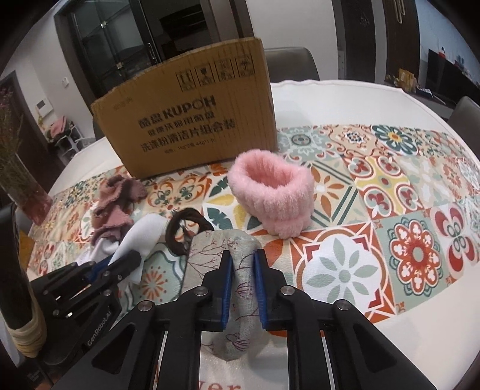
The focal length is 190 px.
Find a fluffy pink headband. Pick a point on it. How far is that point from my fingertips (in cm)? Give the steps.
Where the fingertips would meet: at (244, 257), depth: about 12.9 cm
Fluffy pink headband: at (274, 190), depth: about 13.7 cm
Ahead = object depth - fingertip depth = 13.7 - 12.9 = 0.8 cm
Right of the fingertips: about 2.2 cm
Down from the fingertips: about -4.9 cm
Straight-line distance = sqrt(ahead^2 + right^2 + down^2) = sqrt(0.8^2 + 2.2^2 + (-4.9)^2) = 5.4 cm
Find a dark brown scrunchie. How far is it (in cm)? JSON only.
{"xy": [177, 248], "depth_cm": 16.7}
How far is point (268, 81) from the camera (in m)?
0.164
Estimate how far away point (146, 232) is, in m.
0.169
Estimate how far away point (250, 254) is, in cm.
11.4
